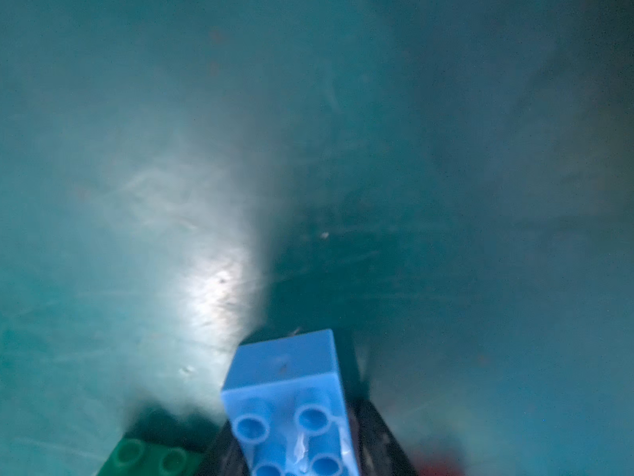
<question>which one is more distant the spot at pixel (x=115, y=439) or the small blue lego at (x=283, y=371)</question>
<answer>spot at pixel (x=115, y=439)</answer>
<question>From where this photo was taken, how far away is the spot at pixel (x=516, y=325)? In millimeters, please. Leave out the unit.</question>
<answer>84</answer>
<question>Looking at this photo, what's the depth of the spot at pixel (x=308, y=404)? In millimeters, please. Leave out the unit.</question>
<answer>64</answer>
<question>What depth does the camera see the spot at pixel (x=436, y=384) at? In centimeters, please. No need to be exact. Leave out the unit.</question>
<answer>9</answer>
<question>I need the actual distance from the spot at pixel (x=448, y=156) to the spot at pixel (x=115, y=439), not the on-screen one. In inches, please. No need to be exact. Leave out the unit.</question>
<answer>6</answer>
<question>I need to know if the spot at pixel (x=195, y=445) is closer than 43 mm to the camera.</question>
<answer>No.</answer>
